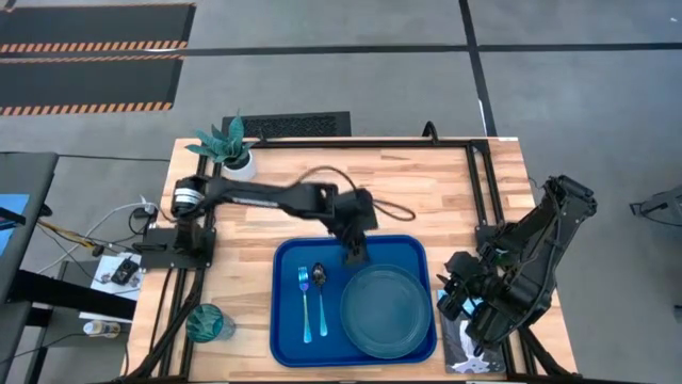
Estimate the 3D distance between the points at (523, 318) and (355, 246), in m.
0.358
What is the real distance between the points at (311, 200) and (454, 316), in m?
0.379
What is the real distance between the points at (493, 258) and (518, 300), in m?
0.185
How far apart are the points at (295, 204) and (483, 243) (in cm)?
40.9
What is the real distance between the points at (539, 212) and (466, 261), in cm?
23.0
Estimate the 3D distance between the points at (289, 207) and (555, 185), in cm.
53.0
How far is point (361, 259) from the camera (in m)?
0.764
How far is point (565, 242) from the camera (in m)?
0.582
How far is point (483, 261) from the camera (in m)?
0.728
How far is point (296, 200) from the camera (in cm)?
70.9
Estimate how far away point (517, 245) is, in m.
0.871
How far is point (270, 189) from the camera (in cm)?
70.4
